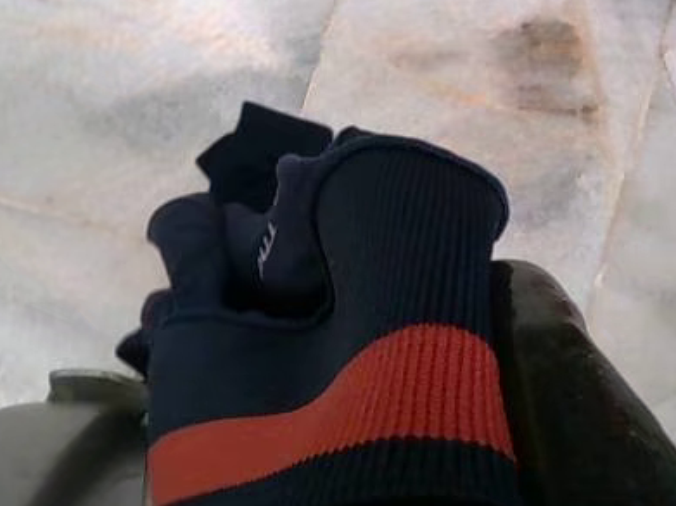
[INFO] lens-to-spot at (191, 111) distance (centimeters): 61
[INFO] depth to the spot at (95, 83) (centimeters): 60
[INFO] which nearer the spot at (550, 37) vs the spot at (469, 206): spot at (469, 206)
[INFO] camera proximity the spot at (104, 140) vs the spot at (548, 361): spot at (548, 361)
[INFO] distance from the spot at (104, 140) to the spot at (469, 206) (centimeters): 57
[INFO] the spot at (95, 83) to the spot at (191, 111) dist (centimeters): 8
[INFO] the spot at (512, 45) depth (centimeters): 64
